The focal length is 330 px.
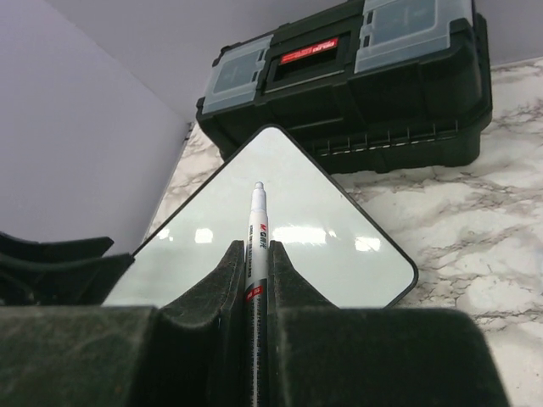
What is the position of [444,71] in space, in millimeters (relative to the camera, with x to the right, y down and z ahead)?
(182, -143, 352)

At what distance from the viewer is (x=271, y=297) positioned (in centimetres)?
8.9

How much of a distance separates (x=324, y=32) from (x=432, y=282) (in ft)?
1.23

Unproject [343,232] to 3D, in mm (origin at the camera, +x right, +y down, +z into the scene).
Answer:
(93, 37, 445)

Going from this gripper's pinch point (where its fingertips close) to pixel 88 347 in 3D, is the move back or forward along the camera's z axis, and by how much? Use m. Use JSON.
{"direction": "back", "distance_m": 0.116}

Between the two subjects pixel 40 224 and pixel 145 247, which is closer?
pixel 145 247

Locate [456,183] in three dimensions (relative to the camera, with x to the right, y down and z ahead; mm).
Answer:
(267, -32, 484)

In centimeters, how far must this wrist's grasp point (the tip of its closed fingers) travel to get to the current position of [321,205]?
31.3

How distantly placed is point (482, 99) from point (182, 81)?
2.174ft

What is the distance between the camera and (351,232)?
44.3cm

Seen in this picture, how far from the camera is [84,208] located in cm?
75.1

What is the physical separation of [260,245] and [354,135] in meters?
0.36

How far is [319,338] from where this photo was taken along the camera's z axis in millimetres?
34

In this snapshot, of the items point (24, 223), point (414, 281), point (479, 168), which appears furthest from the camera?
point (24, 223)

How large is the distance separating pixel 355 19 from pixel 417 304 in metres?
0.39

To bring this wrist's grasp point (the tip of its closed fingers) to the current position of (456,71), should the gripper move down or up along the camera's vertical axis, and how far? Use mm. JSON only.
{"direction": "up", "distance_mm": 161}

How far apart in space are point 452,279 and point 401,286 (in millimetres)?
69

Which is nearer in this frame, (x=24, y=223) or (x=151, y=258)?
(x=151, y=258)

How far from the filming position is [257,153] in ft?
1.57

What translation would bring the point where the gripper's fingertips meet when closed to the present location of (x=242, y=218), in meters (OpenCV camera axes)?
(-0.039, -0.001, 0.325)

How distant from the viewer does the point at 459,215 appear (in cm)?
46.1

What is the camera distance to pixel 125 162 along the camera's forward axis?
831 mm

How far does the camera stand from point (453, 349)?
33 mm

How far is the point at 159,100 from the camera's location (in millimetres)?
909

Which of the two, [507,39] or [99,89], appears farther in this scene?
[99,89]

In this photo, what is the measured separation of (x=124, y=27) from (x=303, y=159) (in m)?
0.54

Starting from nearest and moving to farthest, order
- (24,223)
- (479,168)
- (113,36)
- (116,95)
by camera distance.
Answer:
1. (479,168)
2. (24,223)
3. (113,36)
4. (116,95)
